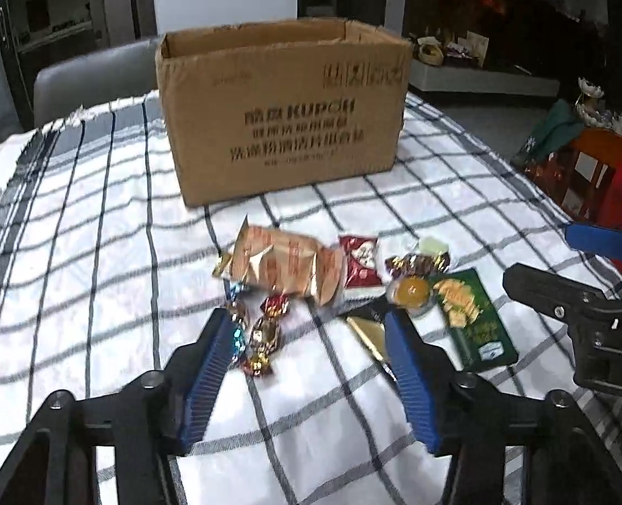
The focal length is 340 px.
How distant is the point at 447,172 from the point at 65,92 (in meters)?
0.753

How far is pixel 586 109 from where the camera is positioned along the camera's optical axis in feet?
4.453

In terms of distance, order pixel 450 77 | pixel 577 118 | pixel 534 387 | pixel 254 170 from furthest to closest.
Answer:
1. pixel 450 77
2. pixel 577 118
3. pixel 254 170
4. pixel 534 387

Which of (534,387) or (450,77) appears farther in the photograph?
(450,77)

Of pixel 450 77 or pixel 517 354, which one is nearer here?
pixel 517 354

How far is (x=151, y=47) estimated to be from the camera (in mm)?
561

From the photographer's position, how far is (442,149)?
420mm

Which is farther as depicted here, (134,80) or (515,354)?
(134,80)

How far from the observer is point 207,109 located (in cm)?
24.8

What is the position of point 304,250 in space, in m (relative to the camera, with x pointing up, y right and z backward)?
(0.001, -0.004, -0.235)

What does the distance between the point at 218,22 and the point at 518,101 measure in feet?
9.305

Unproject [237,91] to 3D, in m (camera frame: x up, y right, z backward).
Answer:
(0.129, -0.060, -0.246)

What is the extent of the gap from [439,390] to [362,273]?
0.176 meters

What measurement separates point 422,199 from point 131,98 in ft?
1.915

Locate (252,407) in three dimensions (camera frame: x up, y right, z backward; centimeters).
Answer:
(-9.9, -3.7, -19.5)

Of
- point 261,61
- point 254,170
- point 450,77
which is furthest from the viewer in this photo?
point 450,77

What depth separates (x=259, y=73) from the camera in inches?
9.44

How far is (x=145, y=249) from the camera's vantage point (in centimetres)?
28.3

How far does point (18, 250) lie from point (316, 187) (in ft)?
1.144

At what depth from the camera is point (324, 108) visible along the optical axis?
28.4cm

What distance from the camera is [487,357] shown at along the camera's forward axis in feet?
0.675

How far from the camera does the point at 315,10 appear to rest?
9.330ft

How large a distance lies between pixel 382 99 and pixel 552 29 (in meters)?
3.560
